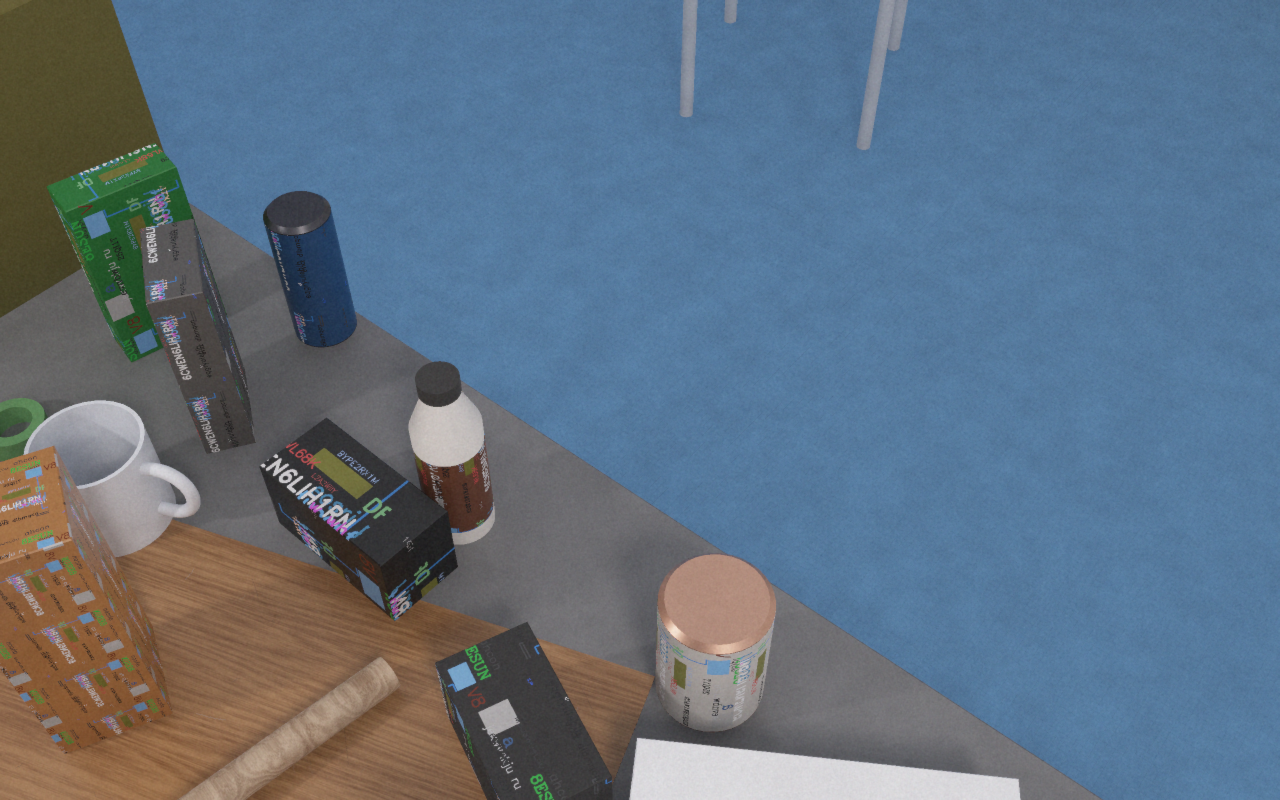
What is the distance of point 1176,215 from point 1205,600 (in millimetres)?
905

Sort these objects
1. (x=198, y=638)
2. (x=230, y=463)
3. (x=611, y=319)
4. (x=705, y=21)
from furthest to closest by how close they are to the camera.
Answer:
(x=705, y=21) → (x=611, y=319) → (x=230, y=463) → (x=198, y=638)

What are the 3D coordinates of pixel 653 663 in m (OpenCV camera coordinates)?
(0.009, 0.184, 0.872)

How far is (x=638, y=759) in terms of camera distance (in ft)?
2.482

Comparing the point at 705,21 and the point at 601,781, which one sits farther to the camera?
the point at 705,21

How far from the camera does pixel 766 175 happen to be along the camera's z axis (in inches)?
99.29

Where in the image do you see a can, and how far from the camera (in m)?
[713, 641], 0.758 m

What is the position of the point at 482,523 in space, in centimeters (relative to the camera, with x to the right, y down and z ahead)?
(-11.7, 9.2, 93.2)

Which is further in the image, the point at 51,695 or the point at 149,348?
the point at 149,348

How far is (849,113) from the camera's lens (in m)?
2.662

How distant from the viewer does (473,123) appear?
2.634m

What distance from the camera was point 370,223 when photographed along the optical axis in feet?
7.938

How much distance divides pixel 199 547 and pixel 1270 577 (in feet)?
5.261

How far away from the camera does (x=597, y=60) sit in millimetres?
2790

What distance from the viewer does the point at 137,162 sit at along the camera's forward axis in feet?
3.201

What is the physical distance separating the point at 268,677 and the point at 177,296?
0.272 meters

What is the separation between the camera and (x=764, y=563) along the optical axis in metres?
1.900

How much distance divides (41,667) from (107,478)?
0.159 m
